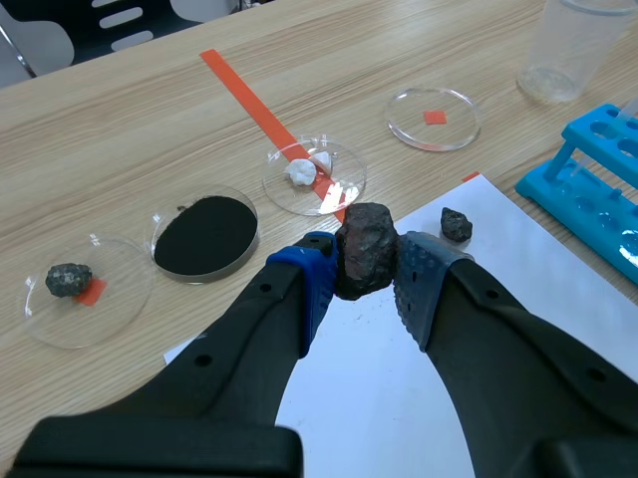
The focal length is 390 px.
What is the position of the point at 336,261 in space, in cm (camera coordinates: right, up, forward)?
(0.4, -0.5, 12.9)

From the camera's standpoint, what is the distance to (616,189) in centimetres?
31.8

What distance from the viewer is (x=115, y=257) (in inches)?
11.96

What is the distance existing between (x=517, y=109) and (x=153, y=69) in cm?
40.3

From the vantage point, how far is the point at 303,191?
13.37 inches

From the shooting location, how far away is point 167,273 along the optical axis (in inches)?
11.43

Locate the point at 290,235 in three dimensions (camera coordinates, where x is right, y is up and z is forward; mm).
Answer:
(-26, 9, 315)

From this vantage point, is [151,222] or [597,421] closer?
[597,421]

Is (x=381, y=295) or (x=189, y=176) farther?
(x=189, y=176)

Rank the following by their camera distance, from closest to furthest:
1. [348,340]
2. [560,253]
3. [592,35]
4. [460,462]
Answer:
[460,462], [348,340], [560,253], [592,35]

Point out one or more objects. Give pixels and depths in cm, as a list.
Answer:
- white paper (399, 398): 24.5 cm

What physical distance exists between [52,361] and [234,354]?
252 millimetres

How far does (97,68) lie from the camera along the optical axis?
0.448m

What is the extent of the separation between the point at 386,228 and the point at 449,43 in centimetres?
44.1

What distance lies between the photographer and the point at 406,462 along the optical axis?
8.87 inches

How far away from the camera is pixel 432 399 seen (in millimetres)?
244

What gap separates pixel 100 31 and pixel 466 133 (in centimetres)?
100.7

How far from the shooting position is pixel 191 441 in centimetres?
5.0
